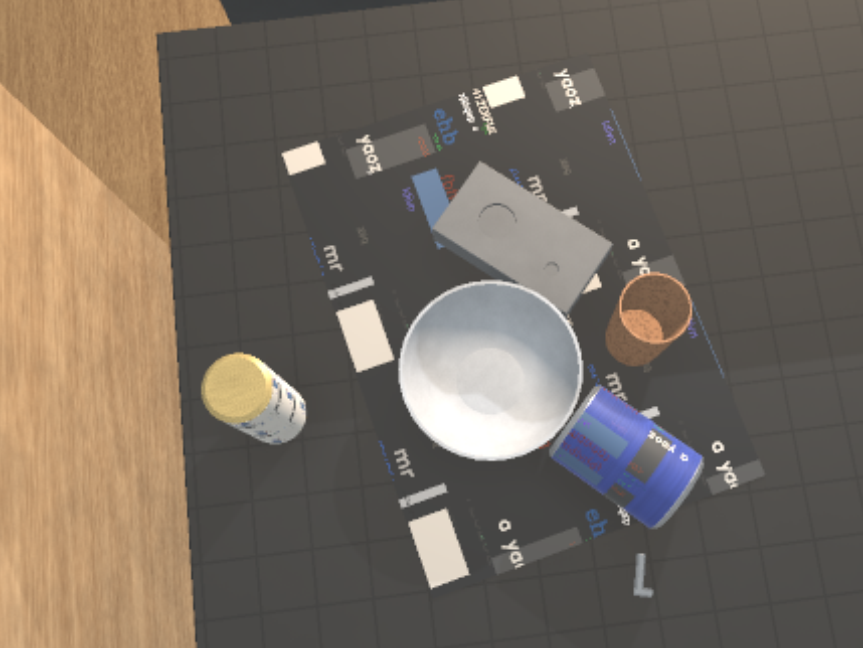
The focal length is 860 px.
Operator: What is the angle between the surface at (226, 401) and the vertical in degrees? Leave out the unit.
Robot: 89
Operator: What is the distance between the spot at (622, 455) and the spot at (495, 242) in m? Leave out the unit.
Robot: 0.224
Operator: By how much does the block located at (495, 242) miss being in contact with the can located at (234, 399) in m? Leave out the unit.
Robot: 0.187
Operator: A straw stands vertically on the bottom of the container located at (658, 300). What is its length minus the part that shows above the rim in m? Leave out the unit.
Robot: 0.091
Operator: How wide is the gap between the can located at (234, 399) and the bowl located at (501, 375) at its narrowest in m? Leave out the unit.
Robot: 0.089
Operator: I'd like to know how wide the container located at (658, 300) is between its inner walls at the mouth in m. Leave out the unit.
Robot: 0.054
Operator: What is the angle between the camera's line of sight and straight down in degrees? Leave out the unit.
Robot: 15
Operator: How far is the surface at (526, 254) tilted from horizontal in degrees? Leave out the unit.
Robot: 0
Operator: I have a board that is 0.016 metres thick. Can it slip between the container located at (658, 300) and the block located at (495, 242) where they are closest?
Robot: Yep.
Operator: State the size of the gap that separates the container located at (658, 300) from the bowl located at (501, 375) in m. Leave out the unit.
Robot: 0.032
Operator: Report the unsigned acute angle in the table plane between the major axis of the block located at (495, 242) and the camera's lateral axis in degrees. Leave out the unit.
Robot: 34
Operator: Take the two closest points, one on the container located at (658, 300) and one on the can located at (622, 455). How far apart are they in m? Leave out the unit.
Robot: 0.036
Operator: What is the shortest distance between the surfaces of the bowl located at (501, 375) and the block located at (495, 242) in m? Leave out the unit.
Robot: 0.013
